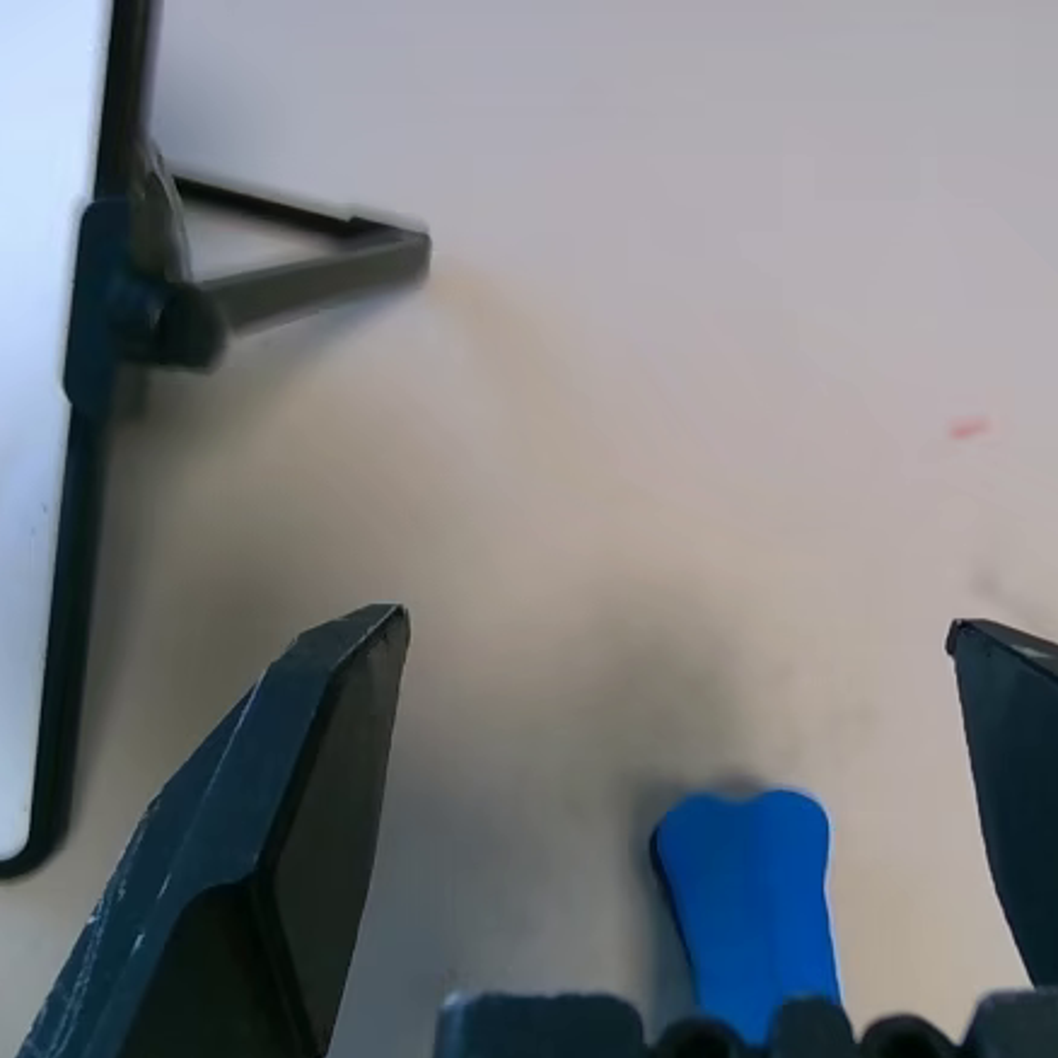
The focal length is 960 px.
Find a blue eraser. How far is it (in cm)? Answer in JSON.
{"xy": [742, 863], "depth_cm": 15.7}
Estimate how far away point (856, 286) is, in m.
0.20
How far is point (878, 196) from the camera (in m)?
0.20
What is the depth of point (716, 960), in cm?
15.2
